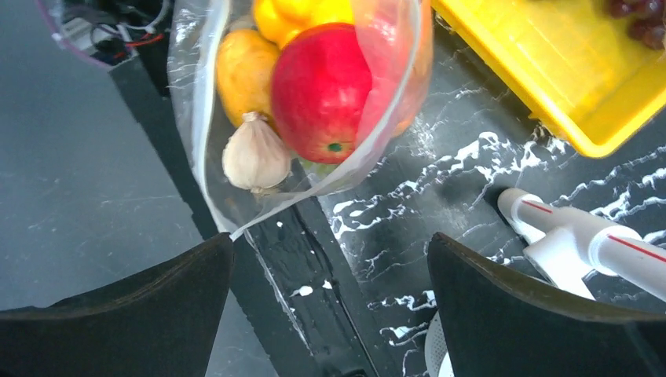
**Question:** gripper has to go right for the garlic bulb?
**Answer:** no

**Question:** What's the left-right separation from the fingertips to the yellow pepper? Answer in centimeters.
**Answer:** 2.6 cm to the left

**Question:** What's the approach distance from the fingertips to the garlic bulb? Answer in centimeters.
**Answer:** 7.3 cm

